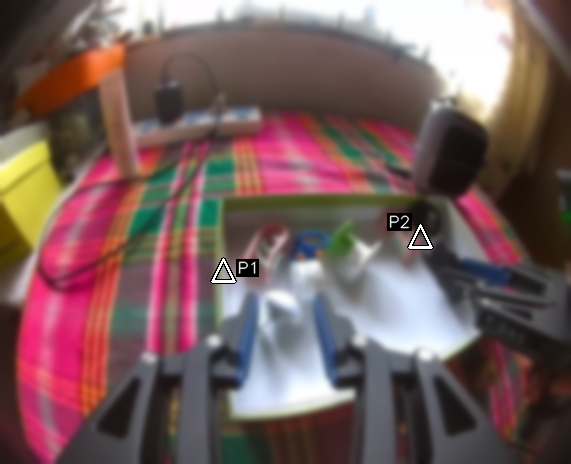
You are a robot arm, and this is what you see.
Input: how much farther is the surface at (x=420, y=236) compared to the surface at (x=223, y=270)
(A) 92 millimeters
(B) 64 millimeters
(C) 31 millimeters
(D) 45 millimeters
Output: (D)
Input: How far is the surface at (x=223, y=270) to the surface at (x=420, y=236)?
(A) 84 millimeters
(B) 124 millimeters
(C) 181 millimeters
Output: (C)
